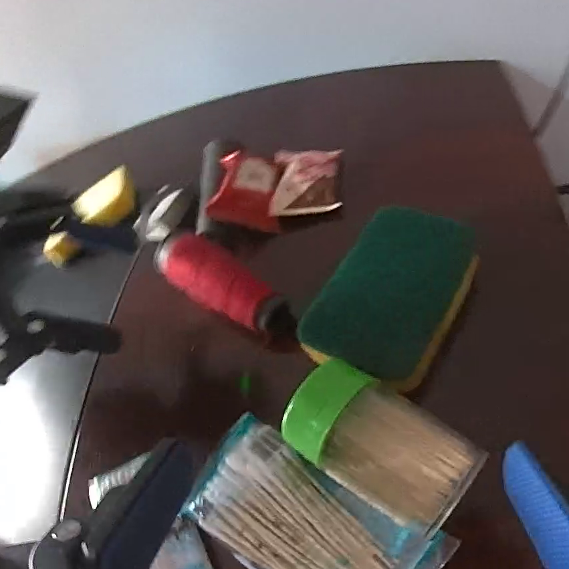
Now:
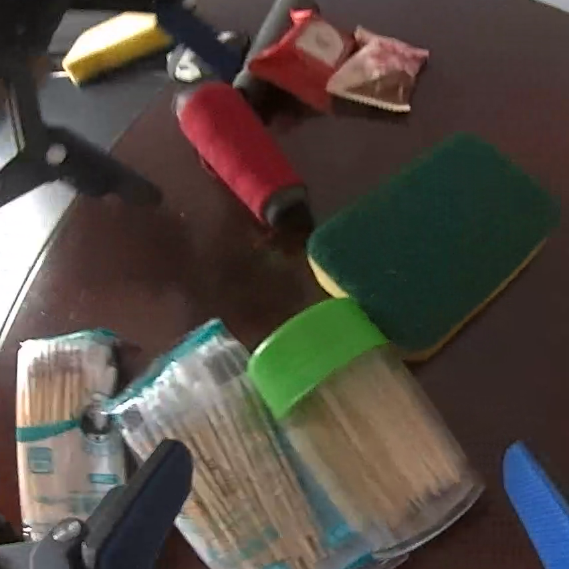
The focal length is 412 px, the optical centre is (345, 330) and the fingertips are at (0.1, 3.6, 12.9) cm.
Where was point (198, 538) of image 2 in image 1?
out of view
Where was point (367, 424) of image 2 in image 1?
[387, 448]
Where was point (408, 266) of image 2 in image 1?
[375, 322]
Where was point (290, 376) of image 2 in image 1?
[310, 431]
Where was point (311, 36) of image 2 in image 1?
[245, 173]
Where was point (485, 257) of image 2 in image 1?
[430, 294]
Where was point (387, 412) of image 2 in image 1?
[398, 433]
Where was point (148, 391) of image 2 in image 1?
[211, 483]
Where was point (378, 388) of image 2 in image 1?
[380, 416]
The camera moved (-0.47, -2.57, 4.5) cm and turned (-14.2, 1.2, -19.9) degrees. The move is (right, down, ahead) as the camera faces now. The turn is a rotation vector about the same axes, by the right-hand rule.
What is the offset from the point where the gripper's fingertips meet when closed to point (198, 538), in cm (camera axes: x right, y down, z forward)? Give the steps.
Same point in image 1: out of view, so can't triangulate
Estimated depth: about 14.9 cm
Right of the camera: about -6.2 cm
Down from the camera: about 8.7 cm
Offset = (right, down, depth) - fingertips = (-6.2, 8.7, 14.9) - (0.1, 3.6, 12.9) = (-6.3, 5.1, 2.0) cm
Would the fingertips close on that exact spot? no
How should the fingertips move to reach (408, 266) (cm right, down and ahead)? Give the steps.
Same point in image 1: (375, 322)
Lens distortion: small
With the camera's turn undone = (375, 322) rotated by (14.2, -1.2, 19.9) degrees = (386, 229)
Disparity in y = 229 - 266 = -37 px
Pixels from centre = 229 - 330 = -101 px
Depth = (focal length * move down - pixels from centre * move ahead) / disparity = (412 * (-2.57) - (-101) * 4.5) / (-37) = (-1058.84 - (-454.5)) / (-37) = -604.34 / (-37) = 16.3 cm
Right of the camera = (x - centre x) * depth / focal length = (408 - 345) * 16.3 / 412 = 2.5 cm
Down from the camera = (y - centre y) * depth / focal length = (266 - 330) * 16.3 / 412 = -2.5 cm
Offset = (right, down, depth) - fingertips = (2.5, -2.5, 16.3) - (0.1, 3.6, 12.9) = (2.4, -6.1, 3.4) cm
Would the fingertips close on that exact spot? no
